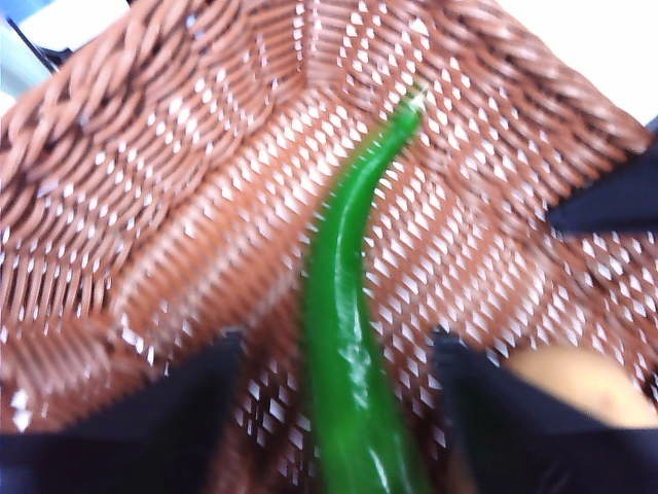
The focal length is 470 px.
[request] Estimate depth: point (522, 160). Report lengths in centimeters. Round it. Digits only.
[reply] 19
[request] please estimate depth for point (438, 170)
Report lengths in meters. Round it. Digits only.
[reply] 0.21
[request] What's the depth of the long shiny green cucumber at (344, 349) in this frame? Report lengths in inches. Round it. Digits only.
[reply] 6
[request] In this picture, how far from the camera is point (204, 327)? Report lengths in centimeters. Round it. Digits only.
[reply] 19
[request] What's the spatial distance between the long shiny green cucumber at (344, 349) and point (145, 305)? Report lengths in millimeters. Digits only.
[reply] 98
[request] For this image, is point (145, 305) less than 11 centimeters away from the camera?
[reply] no
